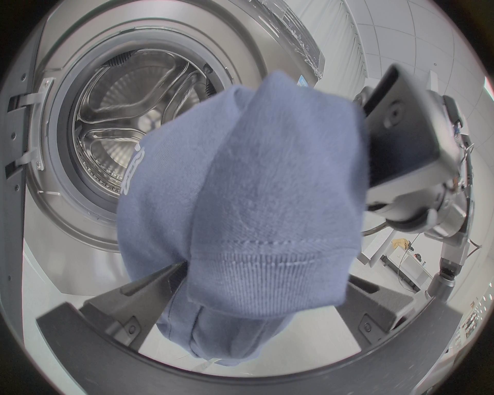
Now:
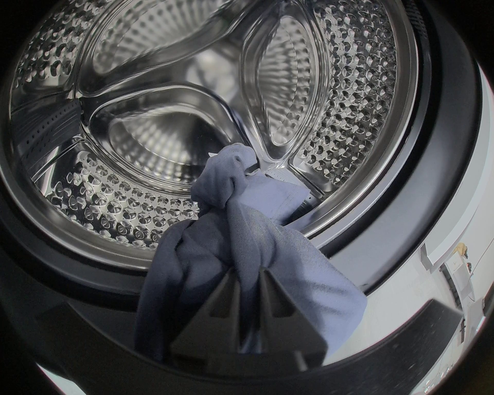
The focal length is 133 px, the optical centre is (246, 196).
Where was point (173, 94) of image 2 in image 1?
[129, 132]
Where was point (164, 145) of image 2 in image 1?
[121, 157]
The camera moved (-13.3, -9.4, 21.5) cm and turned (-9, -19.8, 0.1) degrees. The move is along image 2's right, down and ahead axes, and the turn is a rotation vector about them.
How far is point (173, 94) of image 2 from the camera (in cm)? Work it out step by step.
Match in image 1: (129, 132)
Lens distortion: too large to triangulate
Depth ≈ 16.4 cm
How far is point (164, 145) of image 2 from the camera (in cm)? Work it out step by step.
Match in image 1: (121, 157)
Lens distortion: too large to triangulate
Depth ≈ 21.2 cm
